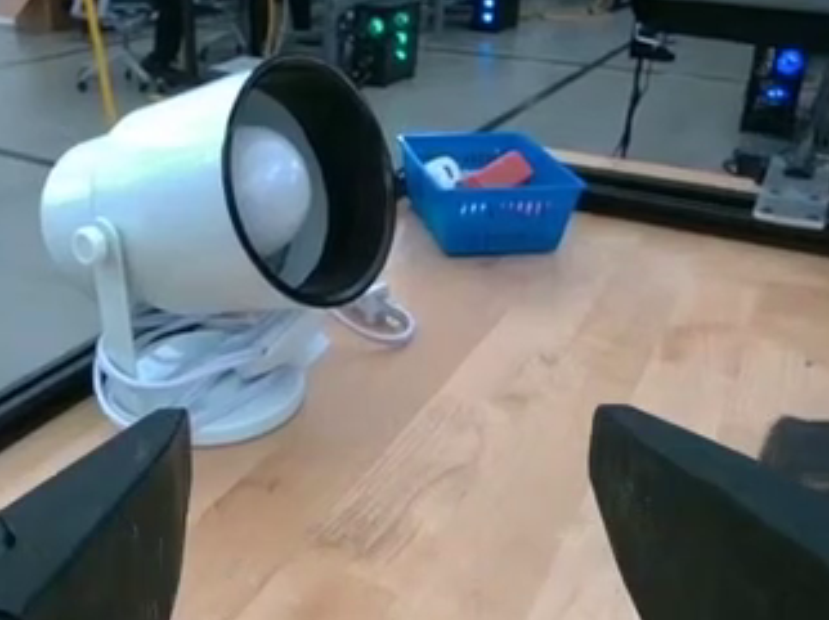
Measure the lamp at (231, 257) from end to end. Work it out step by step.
Physical size ≈ 14.3 cm
Edges: (97, 302), (391, 206)
Size in pixels = √((391 - 97)² + (302 - 206)²) = 309 px
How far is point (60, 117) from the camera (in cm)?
418.6
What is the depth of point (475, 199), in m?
0.605
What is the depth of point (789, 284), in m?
0.583
